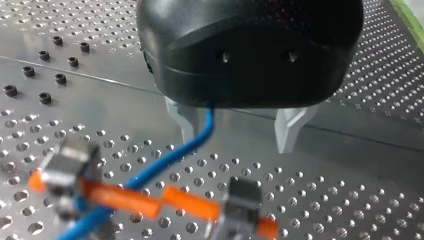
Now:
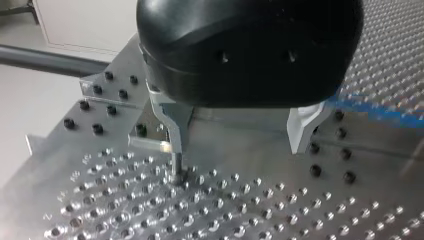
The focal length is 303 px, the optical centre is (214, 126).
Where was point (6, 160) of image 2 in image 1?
out of view
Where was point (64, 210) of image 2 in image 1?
out of view
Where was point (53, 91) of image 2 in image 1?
out of view
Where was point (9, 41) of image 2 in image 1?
out of view
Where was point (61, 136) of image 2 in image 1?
out of view
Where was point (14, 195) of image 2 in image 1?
out of view
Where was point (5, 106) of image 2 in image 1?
out of view
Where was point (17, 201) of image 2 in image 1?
out of view
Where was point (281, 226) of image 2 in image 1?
out of view
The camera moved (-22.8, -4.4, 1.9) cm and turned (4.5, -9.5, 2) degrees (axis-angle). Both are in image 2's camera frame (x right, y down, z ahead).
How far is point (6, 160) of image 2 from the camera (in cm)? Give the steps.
Same point in image 1: out of view, so can't triangulate
Depth ≈ 121.0 cm
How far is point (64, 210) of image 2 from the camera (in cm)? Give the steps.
Same point in image 1: out of view, so can't triangulate
Depth ≈ 23.5 cm
